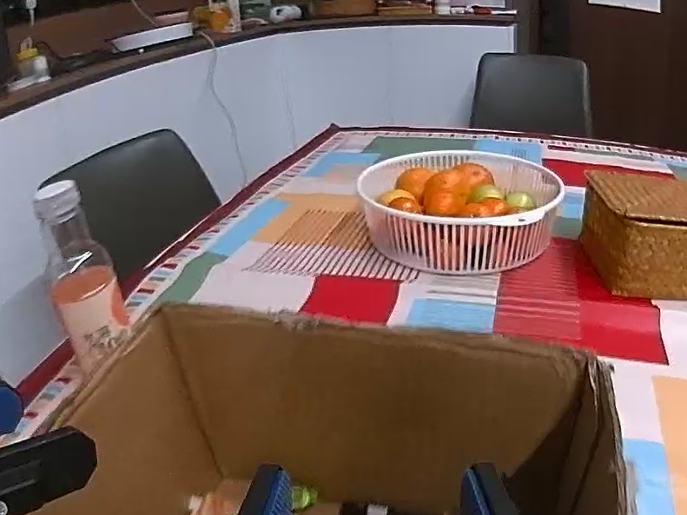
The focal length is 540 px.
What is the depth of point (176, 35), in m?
1.292
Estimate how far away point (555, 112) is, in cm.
152.4
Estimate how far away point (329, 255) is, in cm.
64.6
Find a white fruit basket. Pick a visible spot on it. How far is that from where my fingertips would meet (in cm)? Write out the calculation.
Where the fingertips would meet: pixel (379, 481), depth: about 12.9 cm
White fruit basket: pixel (461, 247), depth: about 55.8 cm
Forward = object depth - fingertip depth = 55.8 - 12.9 = 42.9 cm
Right of the fingertips: about 9.0 cm
Down from the fingertips: about -12.8 cm
Straight-line distance = sqrt(forward^2 + right^2 + down^2) = sqrt(42.9^2 + 9.0^2 + (-12.8)^2) = 45.7 cm
